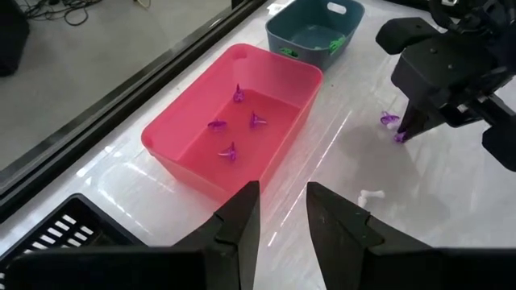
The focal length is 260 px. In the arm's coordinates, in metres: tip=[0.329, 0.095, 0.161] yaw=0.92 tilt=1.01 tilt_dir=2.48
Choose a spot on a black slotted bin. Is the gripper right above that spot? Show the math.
Black slotted bin: pixel (77, 225)
Where the gripper would land: (271, 277)
Error right in the picture ≈ -0.180 m
Error up in the picture ≈ 0.038 m
Picture right, in the arm's axes = (cos(yaw), sin(yaw)) = (cos(0.92), sin(0.92)) = (0.606, 0.796)
Picture up, in the arm's axes = (-sin(yaw), cos(yaw)) = (-0.796, 0.606)
Move = error right × picture right + error up × picture up = -0.180 × (0.606, 0.796) + 0.038 × (-0.796, 0.606) = (-0.139, -0.120) m
New position = tip + move = (0.329, 0.095) + (-0.139, -0.120) = (0.190, -0.025) m
Length of the move = √((-0.139)² + (-0.120)²) = 0.184 m
Lined up (within 0.02 m)? 0.184 ≥ 0.02, so no
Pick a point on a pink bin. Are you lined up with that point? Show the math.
Pink bin: pixel (278, 80)
Where the gripper would land: (271, 277)
Error right in the picture ≈ 0.014 m
Error up in the picture ≈ 0.228 m
Picture right, in the arm's axes = (cos(yaw), sin(yaw)) = (cos(0.92), sin(0.92)) = (0.606, 0.796)
Picture up, in the arm's axes = (-sin(yaw), cos(yaw)) = (-0.796, 0.606)
Move = error right × picture right + error up × picture up = 0.014 × (0.606, 0.796) + 0.228 × (-0.796, 0.606) = (-0.173, 0.149) m
New position = tip + move = (0.329, 0.095) + (-0.173, 0.149) = (0.156, 0.244) m
Length of the move = √((-0.173)² + 0.149²) = 0.228 m
Lined up (within 0.02 m)? 0.228 ≥ 0.02, so no
